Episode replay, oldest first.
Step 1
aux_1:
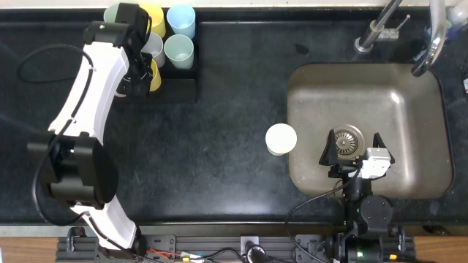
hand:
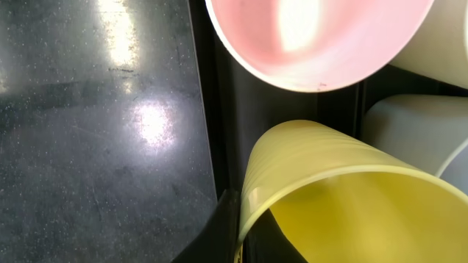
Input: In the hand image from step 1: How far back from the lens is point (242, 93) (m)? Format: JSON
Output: {"result_m": 0.169}
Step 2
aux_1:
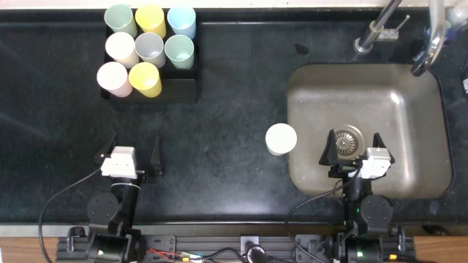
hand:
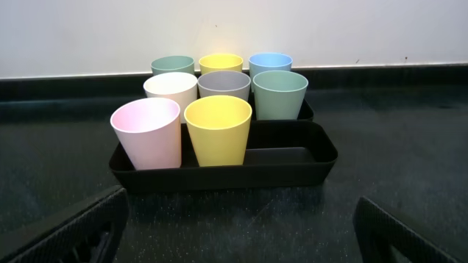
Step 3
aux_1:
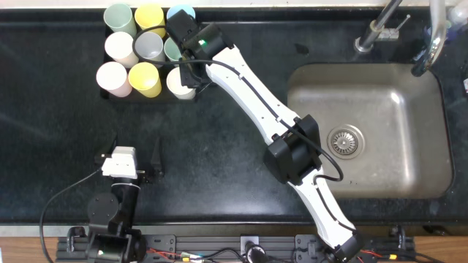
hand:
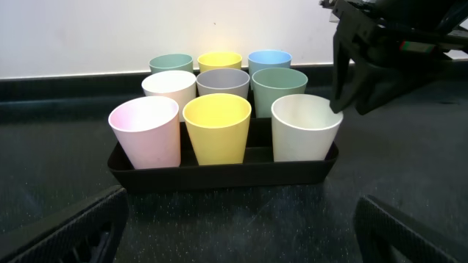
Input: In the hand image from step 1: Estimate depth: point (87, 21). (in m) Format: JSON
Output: {"result_m": 0.155}
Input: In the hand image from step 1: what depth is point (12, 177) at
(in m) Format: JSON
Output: {"result_m": 0.185}
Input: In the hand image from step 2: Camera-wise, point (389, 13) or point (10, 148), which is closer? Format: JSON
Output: {"result": "point (10, 148)"}
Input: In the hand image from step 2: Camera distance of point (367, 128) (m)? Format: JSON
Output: {"result_m": 0.397}
